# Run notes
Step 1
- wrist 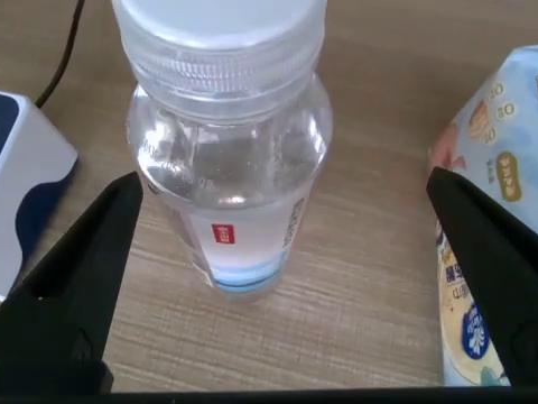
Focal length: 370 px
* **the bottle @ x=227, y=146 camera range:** 0.09 m
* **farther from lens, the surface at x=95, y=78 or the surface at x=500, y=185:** the surface at x=95, y=78
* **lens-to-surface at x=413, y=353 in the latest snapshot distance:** 0.22 m
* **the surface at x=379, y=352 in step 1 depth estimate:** 0.22 m
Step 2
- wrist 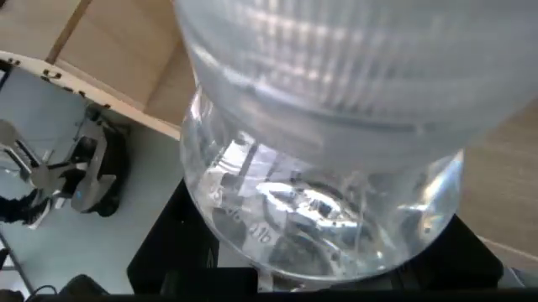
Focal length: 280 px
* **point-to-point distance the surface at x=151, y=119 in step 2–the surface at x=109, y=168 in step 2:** 1.11 m
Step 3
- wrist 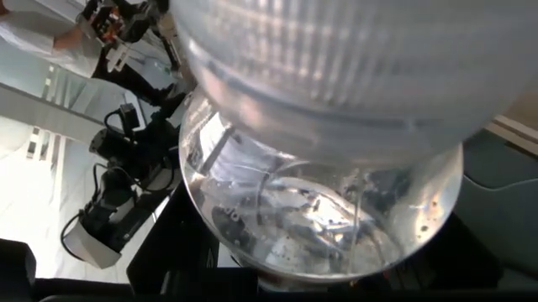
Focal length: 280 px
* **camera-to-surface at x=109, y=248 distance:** 0.54 m
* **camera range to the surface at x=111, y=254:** 0.55 m
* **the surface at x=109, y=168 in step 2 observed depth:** 1.65 m
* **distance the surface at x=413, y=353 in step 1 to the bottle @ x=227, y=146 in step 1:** 0.20 m
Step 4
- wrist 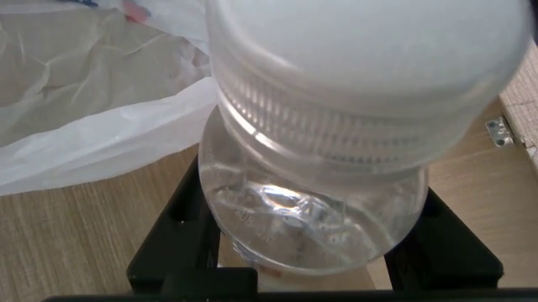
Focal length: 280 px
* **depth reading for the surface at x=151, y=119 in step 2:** 0.76 m
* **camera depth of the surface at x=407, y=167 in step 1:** 0.27 m
